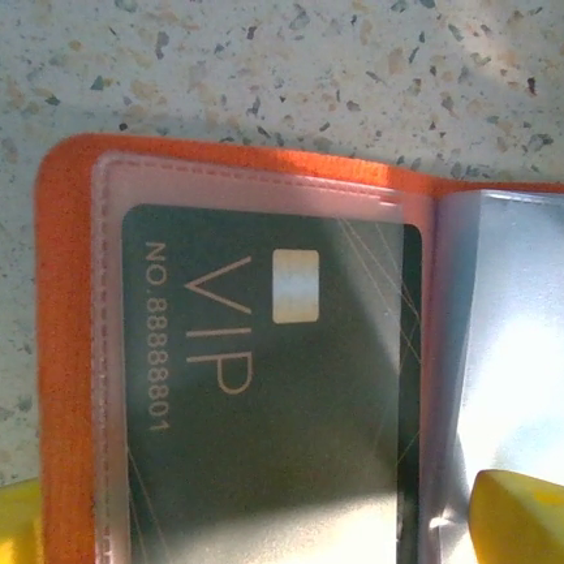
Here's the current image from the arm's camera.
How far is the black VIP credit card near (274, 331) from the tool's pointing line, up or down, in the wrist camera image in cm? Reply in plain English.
The TCP, moving up or down in the tool frame to center on the black VIP credit card, needs to go 3.5 centimeters up.
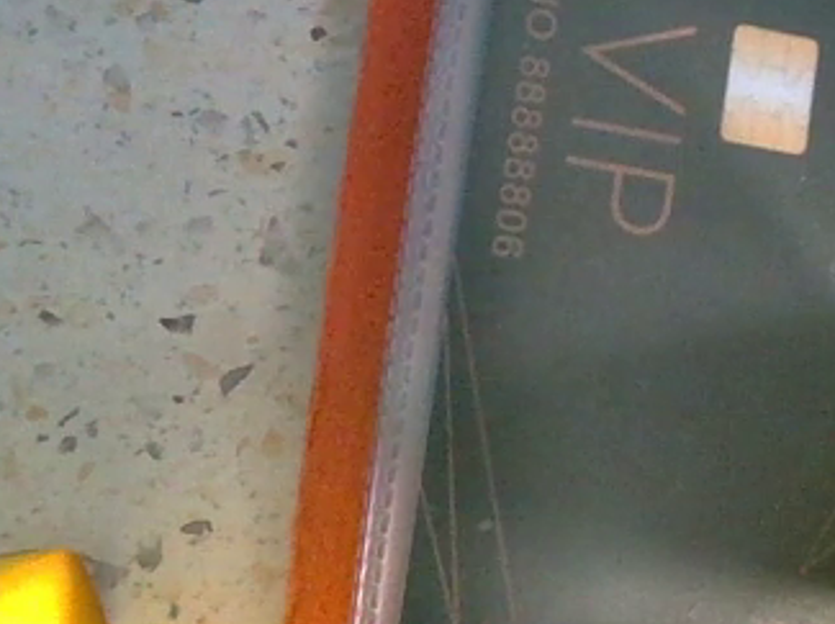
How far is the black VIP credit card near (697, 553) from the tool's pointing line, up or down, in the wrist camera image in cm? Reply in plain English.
The TCP, moving up or down in the tool frame to center on the black VIP credit card, needs to go 0.4 centimeters up.
